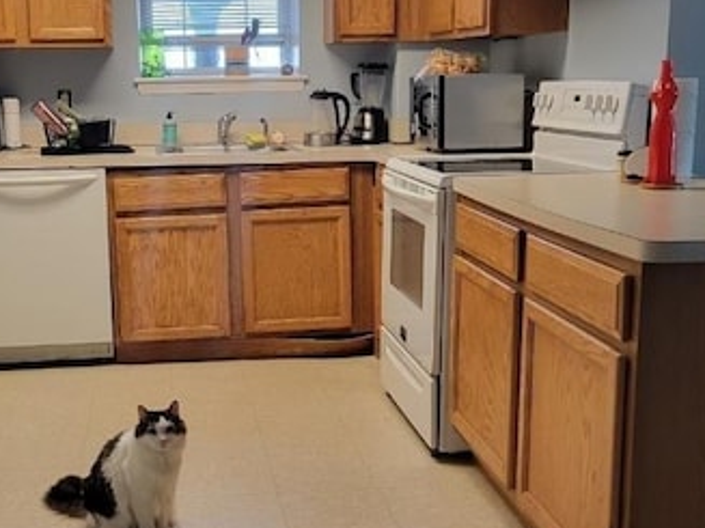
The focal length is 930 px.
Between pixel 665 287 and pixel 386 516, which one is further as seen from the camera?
pixel 386 516

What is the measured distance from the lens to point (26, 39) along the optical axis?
3895 mm

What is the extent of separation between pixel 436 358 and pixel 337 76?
2.00m

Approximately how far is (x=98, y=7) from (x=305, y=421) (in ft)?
6.60

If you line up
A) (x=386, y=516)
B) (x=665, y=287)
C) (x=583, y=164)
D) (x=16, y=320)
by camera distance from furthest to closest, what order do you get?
1. (x=16, y=320)
2. (x=583, y=164)
3. (x=386, y=516)
4. (x=665, y=287)

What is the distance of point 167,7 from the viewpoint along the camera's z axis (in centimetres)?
443

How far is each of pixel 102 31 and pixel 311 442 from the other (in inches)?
80.6

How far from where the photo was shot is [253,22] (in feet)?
14.8

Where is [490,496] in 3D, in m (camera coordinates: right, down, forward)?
(0.39, 0.67, 2.76)

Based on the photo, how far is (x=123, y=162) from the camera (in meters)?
3.77

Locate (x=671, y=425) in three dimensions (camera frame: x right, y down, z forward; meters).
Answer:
(0.59, 0.30, 1.83)

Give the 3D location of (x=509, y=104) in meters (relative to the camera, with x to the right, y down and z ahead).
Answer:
(0.62, -0.64, 3.80)

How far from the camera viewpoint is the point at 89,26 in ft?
12.9

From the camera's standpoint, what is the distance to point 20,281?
3.76 meters

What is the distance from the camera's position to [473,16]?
12.3 ft

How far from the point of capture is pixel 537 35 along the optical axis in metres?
3.96

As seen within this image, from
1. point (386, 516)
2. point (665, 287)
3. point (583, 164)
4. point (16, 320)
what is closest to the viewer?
point (665, 287)

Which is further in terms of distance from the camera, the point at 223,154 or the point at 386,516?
the point at 223,154

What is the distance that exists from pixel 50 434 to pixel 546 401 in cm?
177

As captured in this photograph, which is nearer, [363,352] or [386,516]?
[386,516]

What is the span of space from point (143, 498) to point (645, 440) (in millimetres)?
1219

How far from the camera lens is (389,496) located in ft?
8.98

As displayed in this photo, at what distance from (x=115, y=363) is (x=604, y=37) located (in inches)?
91.8
